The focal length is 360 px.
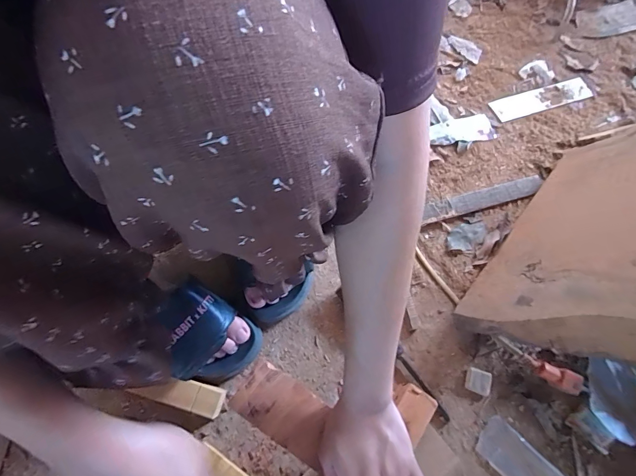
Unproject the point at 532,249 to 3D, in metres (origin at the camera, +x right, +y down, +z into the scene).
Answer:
(0.304, 0.016, 0.509)

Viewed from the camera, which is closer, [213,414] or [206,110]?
[206,110]

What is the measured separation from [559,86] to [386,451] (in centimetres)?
79.8

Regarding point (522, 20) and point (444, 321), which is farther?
point (522, 20)

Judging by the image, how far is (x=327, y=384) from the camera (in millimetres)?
498

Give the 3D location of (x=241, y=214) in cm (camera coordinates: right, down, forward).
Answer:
(-2.5, -0.8, 11.8)

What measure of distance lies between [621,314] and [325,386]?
344 mm

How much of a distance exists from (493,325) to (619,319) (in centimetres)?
14.3

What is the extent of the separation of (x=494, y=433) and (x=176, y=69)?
56.5cm

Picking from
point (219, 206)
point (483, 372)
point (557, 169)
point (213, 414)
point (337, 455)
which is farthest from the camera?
point (557, 169)

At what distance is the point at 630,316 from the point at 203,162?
15.65 inches

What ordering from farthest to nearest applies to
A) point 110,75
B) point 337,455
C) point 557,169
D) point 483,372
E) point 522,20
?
point 522,20, point 557,169, point 483,372, point 337,455, point 110,75

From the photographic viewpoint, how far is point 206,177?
0.352 feet

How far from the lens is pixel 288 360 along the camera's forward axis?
0.51 m

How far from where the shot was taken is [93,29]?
92 millimetres

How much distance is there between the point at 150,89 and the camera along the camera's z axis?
0.304ft

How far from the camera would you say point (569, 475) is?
46.5 cm

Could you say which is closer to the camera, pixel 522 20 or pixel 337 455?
pixel 337 455

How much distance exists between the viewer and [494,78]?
0.76 metres

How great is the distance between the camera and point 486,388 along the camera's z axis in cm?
49.8

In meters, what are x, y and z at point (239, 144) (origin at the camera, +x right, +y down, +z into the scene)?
(-0.023, -0.027, 0.104)

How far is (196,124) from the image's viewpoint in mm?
98

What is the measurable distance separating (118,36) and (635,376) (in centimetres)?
67.0
